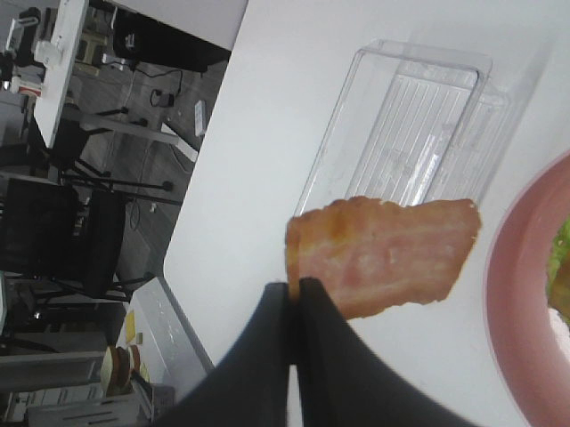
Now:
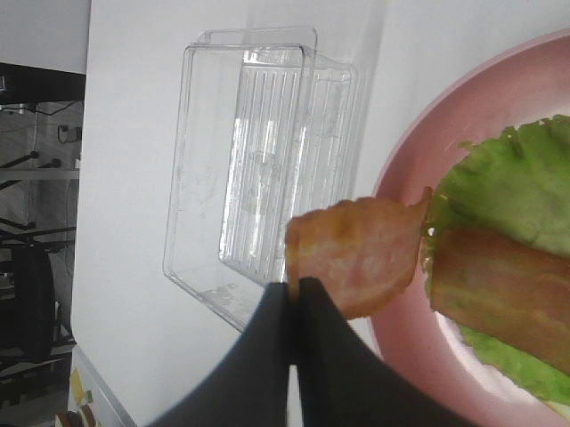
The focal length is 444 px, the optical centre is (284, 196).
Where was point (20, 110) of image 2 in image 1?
[122, 66]
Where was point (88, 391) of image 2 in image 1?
[140, 333]
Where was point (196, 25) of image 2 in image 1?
[357, 31]
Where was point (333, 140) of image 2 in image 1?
[473, 153]
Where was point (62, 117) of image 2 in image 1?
[159, 82]
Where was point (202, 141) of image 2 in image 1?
[340, 131]
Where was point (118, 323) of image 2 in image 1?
[215, 270]
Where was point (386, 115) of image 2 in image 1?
[531, 141]
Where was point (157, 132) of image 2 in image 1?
[293, 115]
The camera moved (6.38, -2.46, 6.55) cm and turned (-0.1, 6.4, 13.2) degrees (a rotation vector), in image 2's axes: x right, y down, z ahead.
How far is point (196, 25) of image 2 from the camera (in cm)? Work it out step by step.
Match in image 1: (357, 31)
Lens distortion: small
With the camera's turn undone = (357, 31) rotated by (0.1, -6.4, -13.2) degrees = (268, 25)
Shift in x = 268 - 196 = 72 px
Pixels from centre = 268 - 284 = -16 px
Depth = (focal length × move right - pixels from centre × move ahead) / shift = (444 × 6.38 - (-16) × 6.55) / 72 = (2832.72 - (-104.8)) / 72 = 2937.52 / 72 = 40.8 cm
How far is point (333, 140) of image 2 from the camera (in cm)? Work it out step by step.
Match in image 1: (473, 153)
Lens distortion: small
With the camera's turn undone = (473, 153) rotated by (0.1, -6.4, -13.2) degrees = (403, 119)
Shift in x = 403 - 333 = 70 px
Pixels from centre = 403 - 284 = 119 px
Depth = (focal length × move right - pixels from centre × move ahead) / shift = (444 × 6.38 - 119 × 6.55) / 70 = (2832.72 - 779.45) / 70 = 2053.27 / 70 = 29.3 cm
